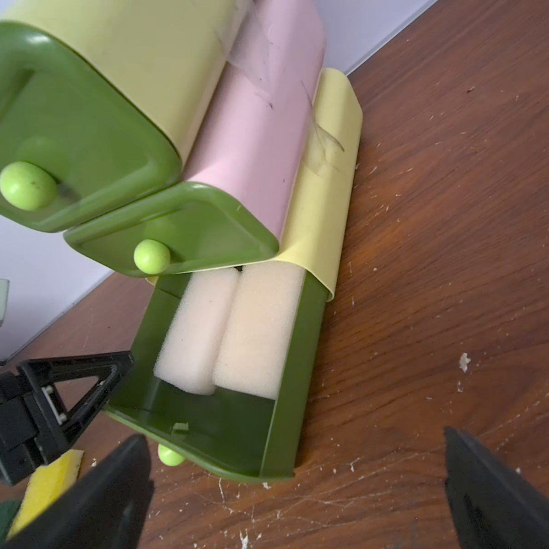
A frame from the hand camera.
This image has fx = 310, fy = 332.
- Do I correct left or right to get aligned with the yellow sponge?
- left
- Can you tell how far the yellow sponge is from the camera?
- 0.348 m
